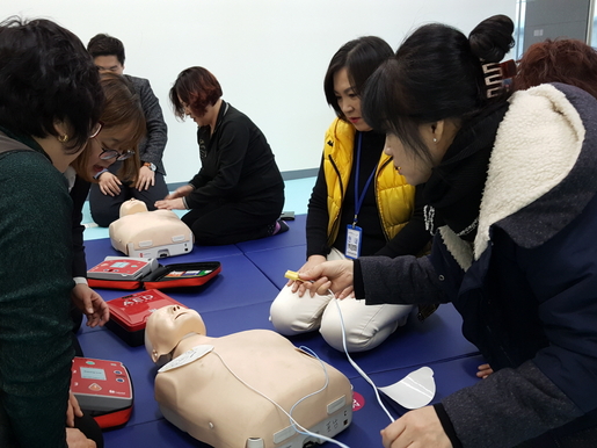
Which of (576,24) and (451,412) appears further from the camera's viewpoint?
(576,24)

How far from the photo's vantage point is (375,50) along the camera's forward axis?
2096 millimetres

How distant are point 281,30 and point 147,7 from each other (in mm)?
1286

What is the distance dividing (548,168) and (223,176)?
2499mm

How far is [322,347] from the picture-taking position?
80.3 inches

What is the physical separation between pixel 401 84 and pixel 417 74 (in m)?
0.03

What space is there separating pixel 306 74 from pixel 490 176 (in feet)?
16.0

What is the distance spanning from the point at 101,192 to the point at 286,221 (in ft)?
4.82

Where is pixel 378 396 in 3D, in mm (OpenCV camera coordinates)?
(224, 485, 1612)

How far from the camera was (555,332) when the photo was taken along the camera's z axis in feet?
3.24

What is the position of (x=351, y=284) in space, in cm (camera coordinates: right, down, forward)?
(14, 17, 156)

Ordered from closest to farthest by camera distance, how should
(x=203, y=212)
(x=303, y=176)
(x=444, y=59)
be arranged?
(x=444, y=59), (x=203, y=212), (x=303, y=176)

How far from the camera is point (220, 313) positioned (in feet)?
7.48

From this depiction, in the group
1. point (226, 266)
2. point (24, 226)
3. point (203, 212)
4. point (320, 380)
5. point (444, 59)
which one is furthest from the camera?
point (203, 212)

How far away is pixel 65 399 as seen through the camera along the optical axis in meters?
0.99

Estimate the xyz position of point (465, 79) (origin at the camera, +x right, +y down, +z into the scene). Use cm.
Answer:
(31, -27, 108)

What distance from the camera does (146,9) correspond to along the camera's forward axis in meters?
4.89

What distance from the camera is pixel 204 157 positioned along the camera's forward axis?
3.52m

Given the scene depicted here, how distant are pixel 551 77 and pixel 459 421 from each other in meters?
1.49

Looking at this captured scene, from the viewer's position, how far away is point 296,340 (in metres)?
2.11

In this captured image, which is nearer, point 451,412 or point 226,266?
point 451,412

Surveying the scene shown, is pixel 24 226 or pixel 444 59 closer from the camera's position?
pixel 24 226

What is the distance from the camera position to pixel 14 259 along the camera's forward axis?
2.84 feet
